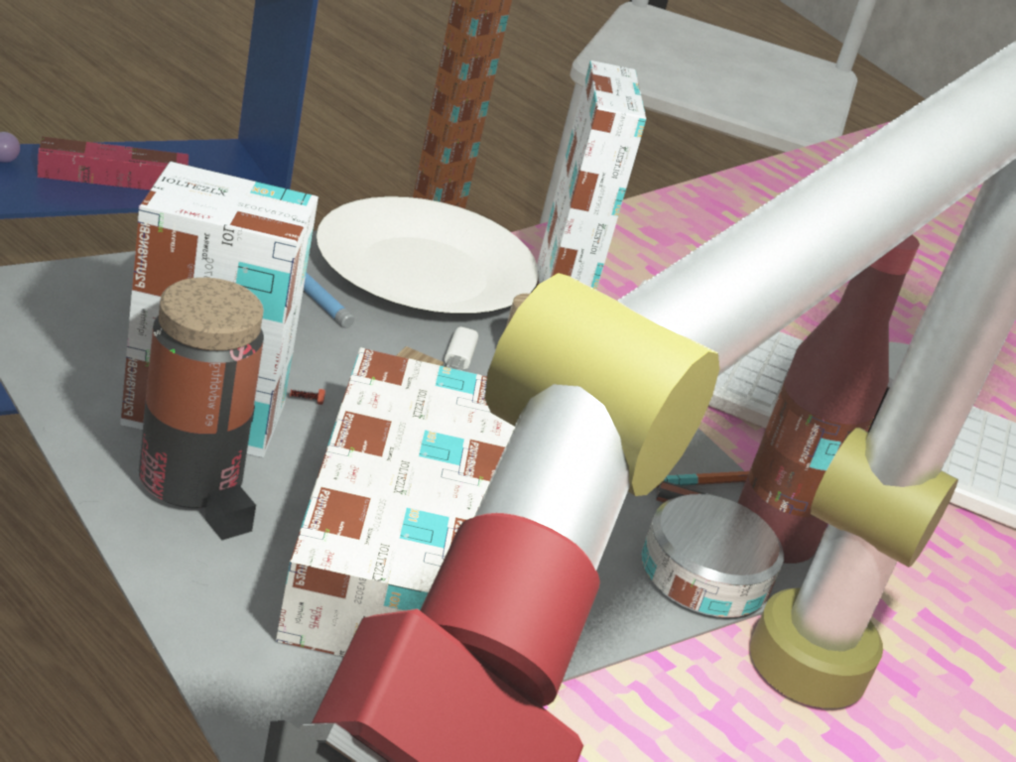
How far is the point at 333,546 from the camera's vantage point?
796 mm

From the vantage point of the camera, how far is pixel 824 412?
906 millimetres

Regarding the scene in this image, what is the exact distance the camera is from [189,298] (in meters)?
0.837

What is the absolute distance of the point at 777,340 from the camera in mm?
1188

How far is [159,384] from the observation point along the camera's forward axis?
0.842m

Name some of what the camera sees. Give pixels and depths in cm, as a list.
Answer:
- can (711,556): 90.2 cm
- box (593,175): 107.1 cm

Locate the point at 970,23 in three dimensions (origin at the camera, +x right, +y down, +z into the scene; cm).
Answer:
(119.9, -92.7, 381.9)

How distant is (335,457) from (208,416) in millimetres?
77

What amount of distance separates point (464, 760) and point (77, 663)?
1.383 m

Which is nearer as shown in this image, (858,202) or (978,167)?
(858,202)

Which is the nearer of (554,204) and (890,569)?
(890,569)

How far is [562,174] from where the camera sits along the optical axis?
1.162 metres

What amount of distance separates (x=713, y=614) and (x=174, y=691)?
0.968 meters

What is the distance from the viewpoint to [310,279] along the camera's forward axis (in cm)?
111.6

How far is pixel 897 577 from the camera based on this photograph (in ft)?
3.242

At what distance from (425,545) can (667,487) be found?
23.4 centimetres

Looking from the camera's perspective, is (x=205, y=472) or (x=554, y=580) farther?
(x=205, y=472)

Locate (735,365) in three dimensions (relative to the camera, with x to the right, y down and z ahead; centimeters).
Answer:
(17.6, -1.2, 114.1)
